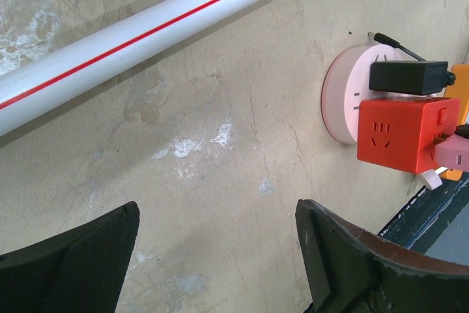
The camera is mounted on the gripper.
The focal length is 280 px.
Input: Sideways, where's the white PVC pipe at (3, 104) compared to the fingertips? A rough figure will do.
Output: 11 cm left
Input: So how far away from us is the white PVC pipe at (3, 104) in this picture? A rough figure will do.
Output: 14 cm
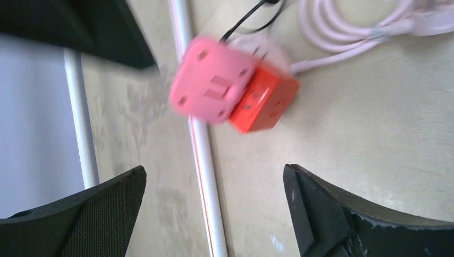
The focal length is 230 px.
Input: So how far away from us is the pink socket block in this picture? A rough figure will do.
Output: 18 cm
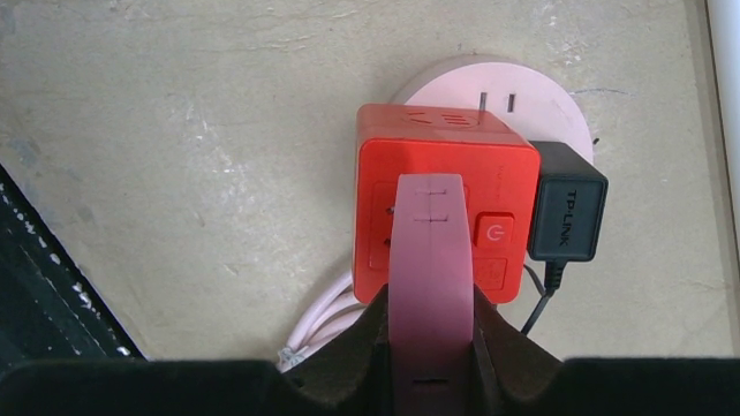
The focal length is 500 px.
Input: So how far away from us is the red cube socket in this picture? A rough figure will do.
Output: 16 cm
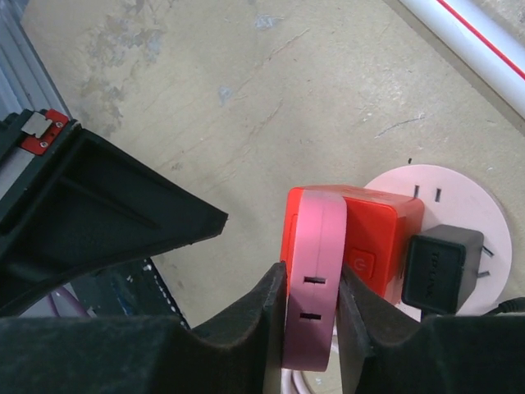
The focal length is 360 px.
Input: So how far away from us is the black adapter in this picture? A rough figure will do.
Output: 17 cm
